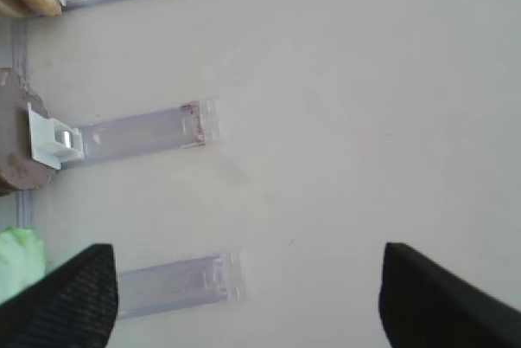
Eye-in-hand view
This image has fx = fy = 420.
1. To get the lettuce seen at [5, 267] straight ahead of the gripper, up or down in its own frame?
Move down.
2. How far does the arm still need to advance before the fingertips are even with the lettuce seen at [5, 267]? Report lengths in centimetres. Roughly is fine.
Something like 12 centimetres.
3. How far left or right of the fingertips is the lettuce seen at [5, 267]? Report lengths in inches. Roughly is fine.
It comes to 6 inches to the left.
